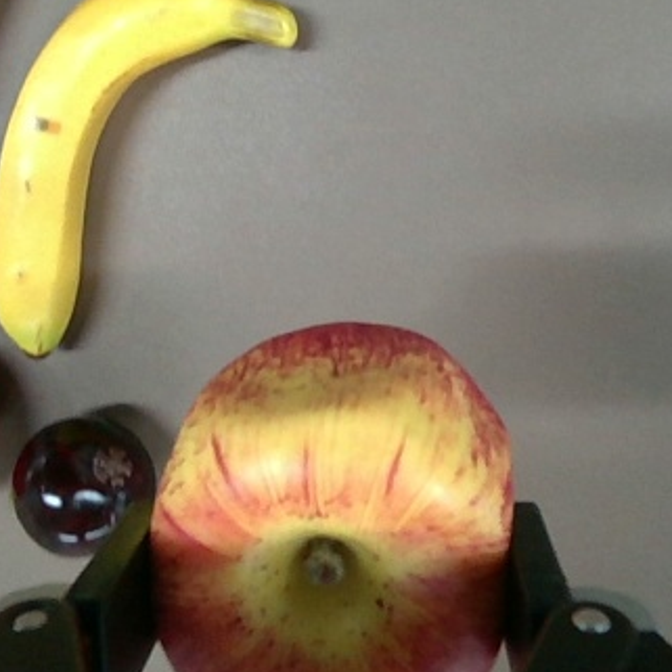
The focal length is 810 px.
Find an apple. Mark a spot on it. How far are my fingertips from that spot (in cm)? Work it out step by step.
Where the fingertips would meet: pixel (332, 564), depth ≈ 16.4 cm
Apple: pixel (331, 509), depth ≈ 12.9 cm
Forward = object depth - fingertip depth = 12.9 - 16.4 = -3.5 cm
Right of the fingertips ≈ 0.2 cm
Down from the fingertips ≈ -2.2 cm
Distance = sqrt(forward^2 + right^2 + down^2) = sqrt((-3.5)^2 + 0.2^2 + (-2.2)^2) = 4.1 cm
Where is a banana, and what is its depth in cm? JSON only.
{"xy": [147, 19], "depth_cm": 32.6}
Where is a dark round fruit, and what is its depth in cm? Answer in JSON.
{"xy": [80, 469], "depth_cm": 34.2}
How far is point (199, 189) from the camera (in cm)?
36.9
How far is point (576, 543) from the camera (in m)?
0.38
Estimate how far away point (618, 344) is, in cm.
36.2
